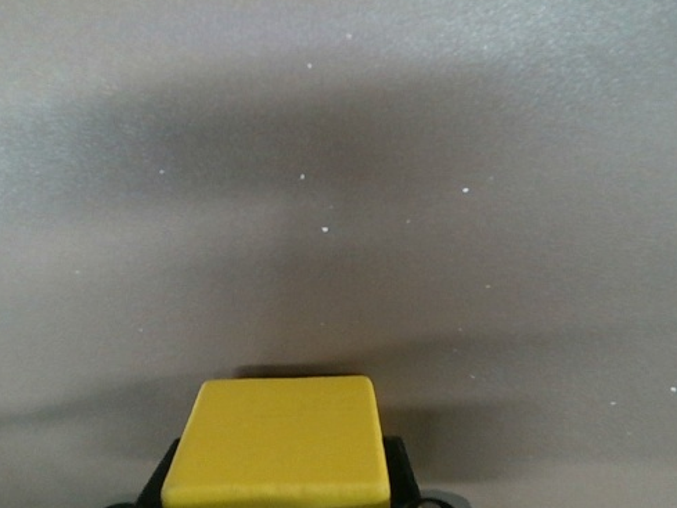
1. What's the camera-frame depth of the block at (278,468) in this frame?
0.117 m.
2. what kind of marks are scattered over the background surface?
it has small white specks dotted across it.
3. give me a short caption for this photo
yellow block against a speckled gray surface
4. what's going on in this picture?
a yellow block-like object with black parts on either side sits at the bottom edge, in front of a plain grayish-brown surface with soft shadows and tiny pale specks.
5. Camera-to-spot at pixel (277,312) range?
0.154 m.
